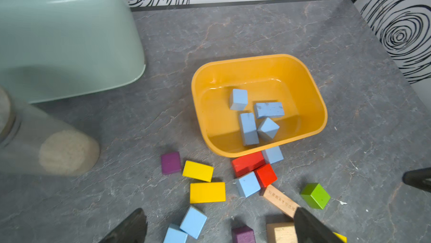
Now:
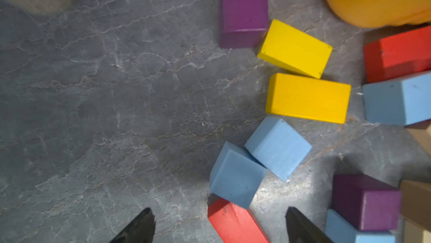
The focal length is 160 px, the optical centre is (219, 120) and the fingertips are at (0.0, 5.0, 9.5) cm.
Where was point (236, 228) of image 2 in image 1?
out of view
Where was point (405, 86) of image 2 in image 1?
[240, 181]
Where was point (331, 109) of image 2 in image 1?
[218, 195]
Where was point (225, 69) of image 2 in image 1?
[167, 184]
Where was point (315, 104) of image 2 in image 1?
[210, 194]
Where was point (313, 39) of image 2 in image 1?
[204, 165]
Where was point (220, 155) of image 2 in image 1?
[167, 232]
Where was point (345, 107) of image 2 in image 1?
[224, 193]
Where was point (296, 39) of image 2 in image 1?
[196, 166]
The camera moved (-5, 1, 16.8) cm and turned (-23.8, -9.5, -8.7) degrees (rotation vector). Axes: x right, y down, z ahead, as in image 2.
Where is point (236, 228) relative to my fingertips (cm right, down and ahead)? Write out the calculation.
Same point in image 1: out of view, so can't triangulate
Depth: about 12.4 cm
Right of the camera: about 1.3 cm
Down from the camera: about 7.8 cm
From the fingertips = (right, down, depth) - fingertips = (1.3, 7.8, 12.4) - (0.0, 5.0, 9.5) = (1.3, 2.8, 2.9) cm
Between the fingers? no
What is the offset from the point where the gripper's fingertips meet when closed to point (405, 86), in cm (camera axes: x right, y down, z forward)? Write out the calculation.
Same point in image 1: (240, 181)
Lens distortion: small
Corrected for the turn = (240, 181) rotated by (23.8, 9.5, 8.7) degrees = (261, 117)
Shift in x = 261 - 405 = -144 px
Pixels from centre = 261 - 219 = 42 px
Depth = (focal length * move right - pixels from centre * move ahead) / shift = (160 * (-5) - 42 * 16.8) / (-144) = (-800 - 705.6) / (-144) = -1505.6 / (-144) = 10.5 cm
Right of the camera: about 12.3 cm
Down from the camera: about -2.1 cm
From the fingertips = (right, down, depth) - fingertips = (12.3, -2.1, 10.5) - (0.0, 5.0, 9.5) = (12.3, -7.1, 1.0) cm
Between the fingers? no
